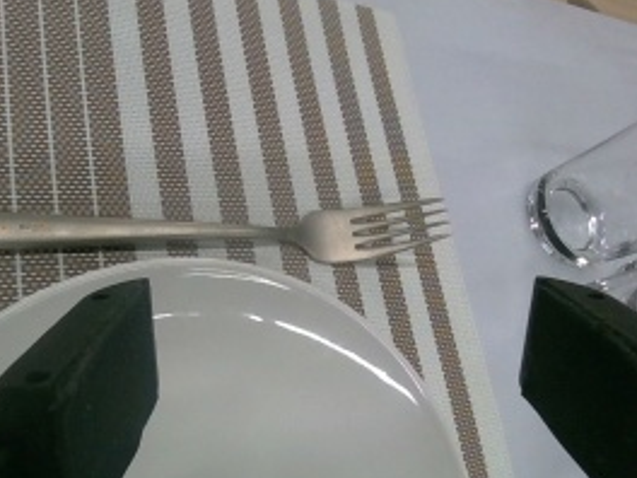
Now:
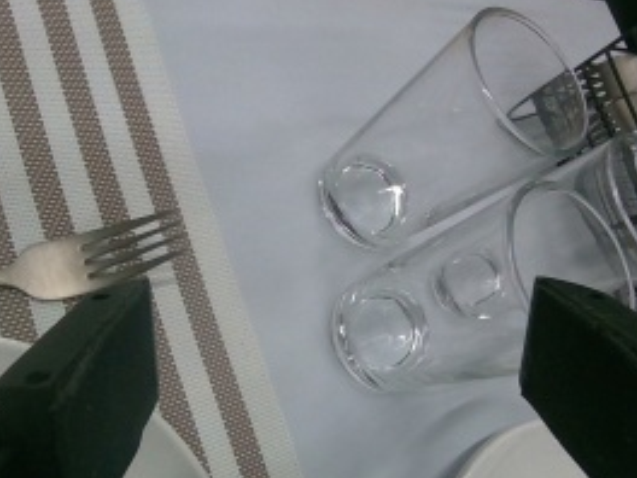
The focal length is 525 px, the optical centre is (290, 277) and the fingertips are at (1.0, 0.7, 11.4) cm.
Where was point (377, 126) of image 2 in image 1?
[590, 157]
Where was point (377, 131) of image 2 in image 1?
[588, 162]
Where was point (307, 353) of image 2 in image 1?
[514, 352]
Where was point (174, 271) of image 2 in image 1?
[415, 256]
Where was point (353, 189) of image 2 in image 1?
[559, 208]
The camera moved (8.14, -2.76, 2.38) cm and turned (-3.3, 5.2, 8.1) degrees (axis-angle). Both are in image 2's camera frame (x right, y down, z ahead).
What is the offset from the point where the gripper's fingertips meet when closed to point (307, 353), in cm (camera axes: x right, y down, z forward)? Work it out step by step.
Same point in image 1: (514, 352)
Lens distortion: small
With the camera's turn undone = (514, 352) rotated by (3.3, -5.2, -8.1) degrees = (465, 292)
Disparity in x = 465 − 307 = 158 px
Pixels from centre = 465 − 290 = 175 px
Depth = (focal length × move right − pixels from centre × move ahead) ÷ disparity = (525 × 8.14 − 175 × 2.38) ÷ 158 = (4273.5 − 416.5) ÷ 158 = 3857 ÷ 158 = 24.4 cm
Right of the camera = (x − centre x) × depth ÷ focal length = (307 − 290) × 24.4 ÷ 525 = 0.8 cm
Down from the camera = (y − centre y) × depth ÷ focal length = (353 − 277) × 24.4 ÷ 525 = 3.5 cm
From the fingertips = (right, down, depth) − fingertips = (0.8, 3.5, 24.4) − (1.0, 0.7, 11.4) = (-0.2, 2.8, 13.0) cm
Between the fingers? no
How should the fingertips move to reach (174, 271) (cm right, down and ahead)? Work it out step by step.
Same point in image 1: (415, 256)
Lens distortion: small
With the camera's turn undone = (415, 256) rotated by (3.3, -5.2, -8.1) degrees = (360, 212)
Disparity in x = 360 − 174 = 186 px
Pixels from centre = 360 − 290 = 70 px
Depth = (focal length × move right − pixels from centre × move ahead) ÷ disparity = (525 × 8.14 − 70 × 2.38) ÷ 186 = (4273.5 − 166.6) ÷ 186 = 4106.9 ÷ 186 = 22.1 cm
Right of the camera = (x − centre x) × depth ÷ focal length = (174 − 290) × 22.1 ÷ 525 = -4.9 cm
Down from the camera = (y − centre y) × depth ÷ focal length = (271 − 277) × 22.1 ÷ 525 = -0.3 cm
From the fingertips = (right, down, depth) − fingertips = (-4.9, -0.3, 22.1) − (1.0, 0.7, 11.4) = (-5.9, -1.0, 10.7) cm
Between the fingers? no
